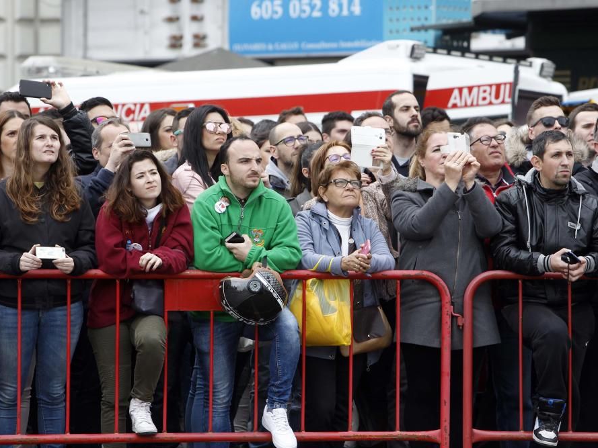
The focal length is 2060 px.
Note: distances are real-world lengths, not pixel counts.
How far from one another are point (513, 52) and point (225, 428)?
28709 mm

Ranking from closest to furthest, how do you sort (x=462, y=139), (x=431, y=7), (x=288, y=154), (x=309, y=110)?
(x=462, y=139) → (x=288, y=154) → (x=309, y=110) → (x=431, y=7)

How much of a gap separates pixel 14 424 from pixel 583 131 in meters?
5.86

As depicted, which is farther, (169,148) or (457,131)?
(169,148)

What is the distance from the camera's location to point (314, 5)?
153 ft

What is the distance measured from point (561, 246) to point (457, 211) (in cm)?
66

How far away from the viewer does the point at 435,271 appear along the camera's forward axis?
1237cm

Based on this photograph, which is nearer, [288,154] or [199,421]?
[199,421]

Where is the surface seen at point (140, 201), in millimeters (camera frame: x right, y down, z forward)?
(-950, -133, 12352)

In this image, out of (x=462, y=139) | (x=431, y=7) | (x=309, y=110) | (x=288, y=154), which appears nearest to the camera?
(x=462, y=139)

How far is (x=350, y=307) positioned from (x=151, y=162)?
1482 millimetres

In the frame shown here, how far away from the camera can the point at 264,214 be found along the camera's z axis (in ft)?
40.5

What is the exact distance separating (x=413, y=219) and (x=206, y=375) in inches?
60.6

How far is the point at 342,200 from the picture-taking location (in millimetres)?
12539

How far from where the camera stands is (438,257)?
1241 cm

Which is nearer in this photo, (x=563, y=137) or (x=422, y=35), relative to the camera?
(x=563, y=137)

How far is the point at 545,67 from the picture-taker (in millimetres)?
30156

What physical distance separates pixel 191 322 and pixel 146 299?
62 cm

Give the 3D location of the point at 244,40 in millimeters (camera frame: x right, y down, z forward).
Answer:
(-1252, -4219, 47406)

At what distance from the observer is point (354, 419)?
14.0 meters

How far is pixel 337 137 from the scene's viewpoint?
18.7 meters

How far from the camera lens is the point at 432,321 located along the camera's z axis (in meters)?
12.2

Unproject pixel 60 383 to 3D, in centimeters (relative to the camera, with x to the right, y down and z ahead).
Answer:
(-139, 93, 1202)
